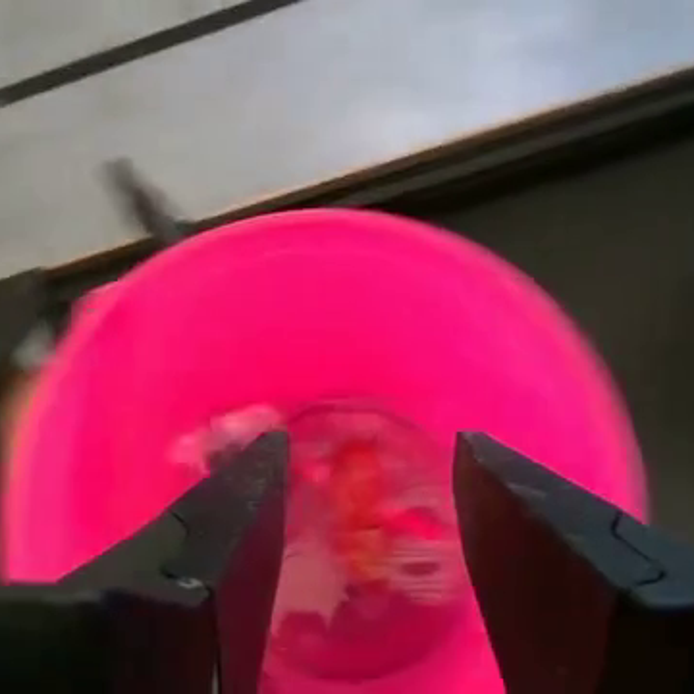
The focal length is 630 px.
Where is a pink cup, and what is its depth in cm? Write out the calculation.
Position in the image: (311, 307)
Edges: (28, 411), (588, 350)
Size in pixels = √((588 - 28)² + (411 - 350)²) = 563 px
Actual size ≈ 14.4 cm
Distance = focal length · actual size / size in pixels = 630 · 14.4 / 563 = 16.1 cm
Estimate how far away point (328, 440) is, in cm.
19.3
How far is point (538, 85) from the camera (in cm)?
123.1
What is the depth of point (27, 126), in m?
1.454
